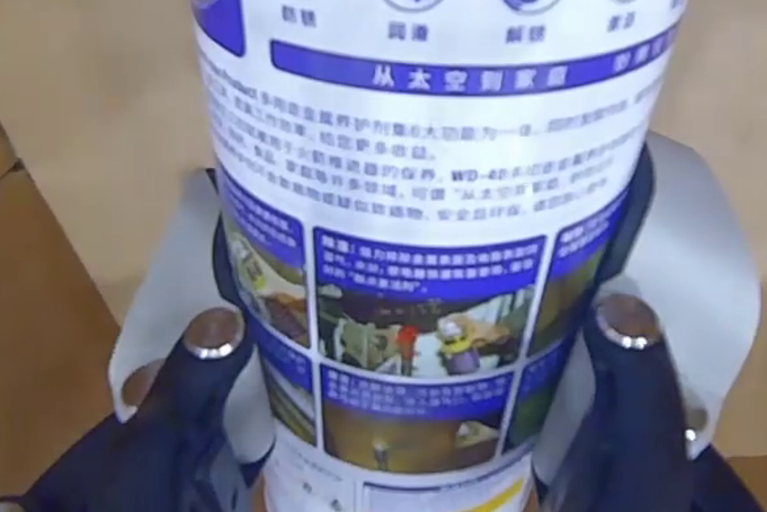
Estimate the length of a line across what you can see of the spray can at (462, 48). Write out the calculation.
True size: about 5.5 cm
Opposite edges: (199, 48), (670, 48)
Apparent size = 670 - 199 = 471 px
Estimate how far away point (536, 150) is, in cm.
6.8
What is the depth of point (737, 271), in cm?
9.1
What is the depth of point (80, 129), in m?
0.16
